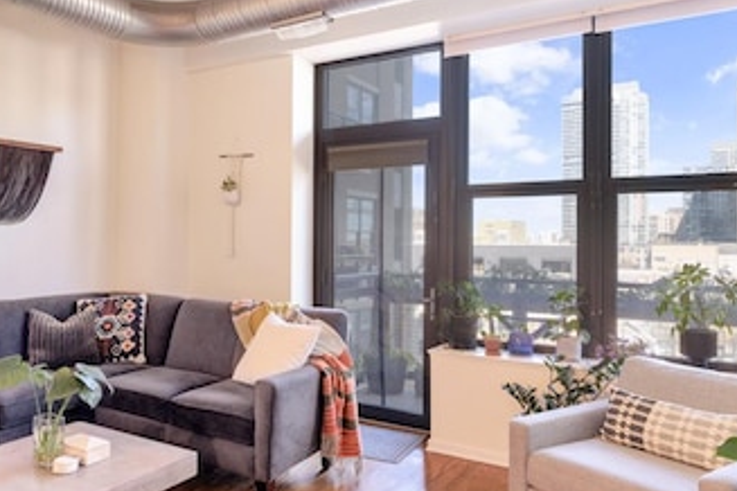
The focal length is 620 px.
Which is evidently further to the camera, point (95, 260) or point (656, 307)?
point (95, 260)

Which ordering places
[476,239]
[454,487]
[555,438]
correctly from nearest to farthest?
[555,438] < [454,487] < [476,239]

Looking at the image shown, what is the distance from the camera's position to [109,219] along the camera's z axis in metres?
4.68

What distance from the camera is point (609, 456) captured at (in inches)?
107

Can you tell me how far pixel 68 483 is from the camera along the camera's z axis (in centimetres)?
233

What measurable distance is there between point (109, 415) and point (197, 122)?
2.45m

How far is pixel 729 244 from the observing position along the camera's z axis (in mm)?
3742

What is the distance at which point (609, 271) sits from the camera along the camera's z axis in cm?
398

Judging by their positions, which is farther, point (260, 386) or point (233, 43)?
point (233, 43)

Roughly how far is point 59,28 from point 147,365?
8.28 ft

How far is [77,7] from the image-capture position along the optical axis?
134 inches

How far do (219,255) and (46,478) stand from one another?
2.56 m

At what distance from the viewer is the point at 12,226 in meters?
3.94

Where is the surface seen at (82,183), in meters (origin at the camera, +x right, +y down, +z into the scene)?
(-2.19, -0.47, 4.44)

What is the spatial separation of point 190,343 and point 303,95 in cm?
203

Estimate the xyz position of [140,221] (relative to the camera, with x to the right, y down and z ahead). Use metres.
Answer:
(-1.81, -0.18, 4.67)

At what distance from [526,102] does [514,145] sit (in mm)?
279

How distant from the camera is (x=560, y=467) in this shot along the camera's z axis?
265 centimetres

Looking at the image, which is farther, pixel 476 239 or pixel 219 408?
pixel 476 239

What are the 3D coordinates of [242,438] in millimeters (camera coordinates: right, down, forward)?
(-656, 981, 3074)

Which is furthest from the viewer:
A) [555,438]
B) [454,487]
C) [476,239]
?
[476,239]

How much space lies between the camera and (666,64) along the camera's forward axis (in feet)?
12.8

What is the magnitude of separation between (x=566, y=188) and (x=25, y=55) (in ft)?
12.1
